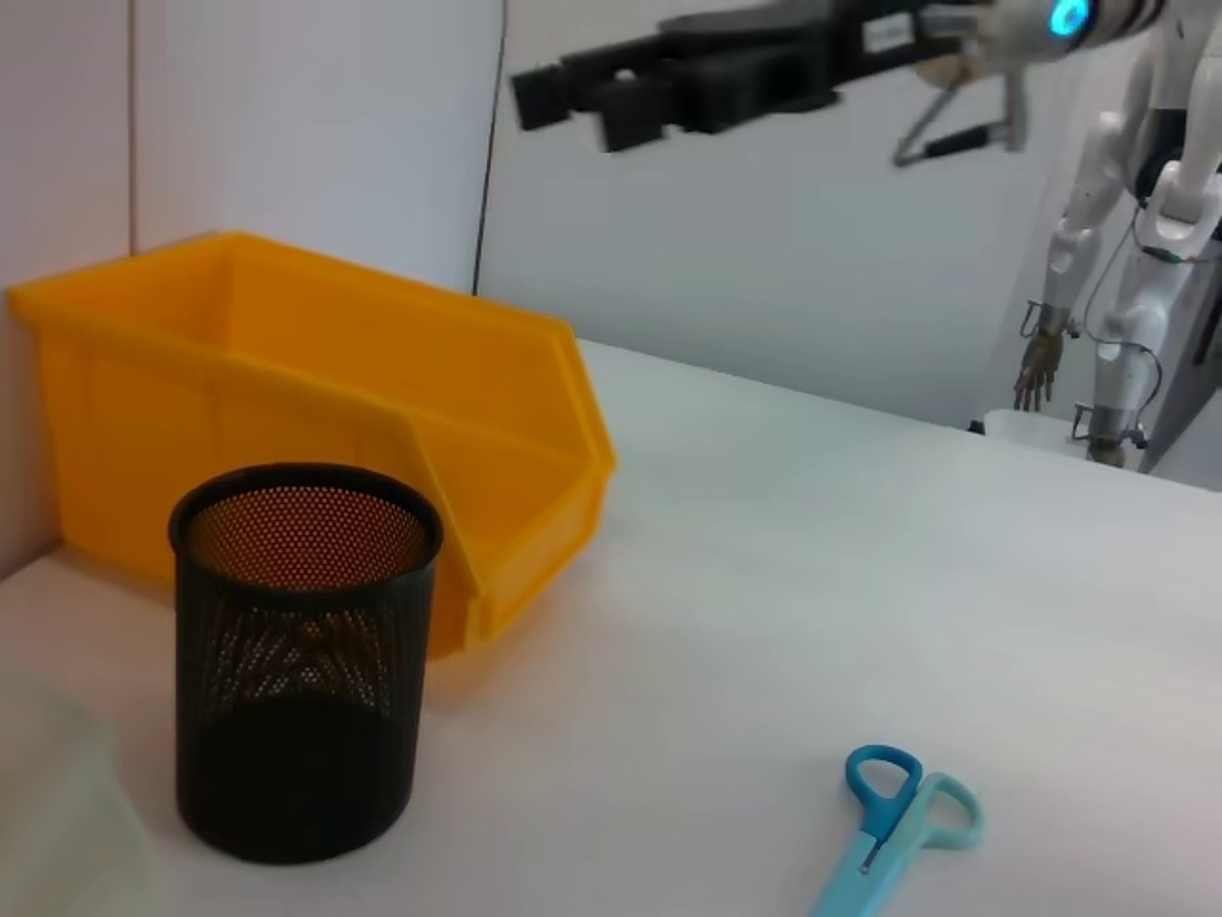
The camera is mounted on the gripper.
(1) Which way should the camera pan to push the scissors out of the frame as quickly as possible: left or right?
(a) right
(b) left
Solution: (b)
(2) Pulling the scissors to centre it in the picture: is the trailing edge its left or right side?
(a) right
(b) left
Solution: (a)
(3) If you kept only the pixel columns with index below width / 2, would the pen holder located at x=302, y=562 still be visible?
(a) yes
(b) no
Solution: (a)
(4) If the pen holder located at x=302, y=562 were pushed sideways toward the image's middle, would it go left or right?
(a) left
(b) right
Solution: (b)
